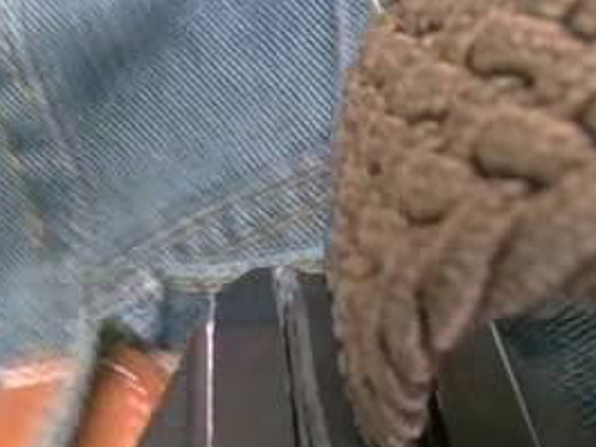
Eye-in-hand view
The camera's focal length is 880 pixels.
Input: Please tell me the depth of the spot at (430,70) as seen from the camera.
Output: I'd estimate 6.4 centimetres.
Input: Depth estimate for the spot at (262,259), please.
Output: Estimated at 11.1 centimetres.
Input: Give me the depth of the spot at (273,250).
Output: Around 11.1 centimetres.
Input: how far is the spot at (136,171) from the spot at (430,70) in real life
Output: approx 6.7 centimetres
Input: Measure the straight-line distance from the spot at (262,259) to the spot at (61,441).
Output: It comes to 3.3 centimetres.
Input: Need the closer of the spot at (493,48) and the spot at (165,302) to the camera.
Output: The spot at (493,48), I think.
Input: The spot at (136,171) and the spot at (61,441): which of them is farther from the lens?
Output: Probably the spot at (136,171).
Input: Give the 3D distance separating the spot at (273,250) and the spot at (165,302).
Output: roughly 1.7 centimetres
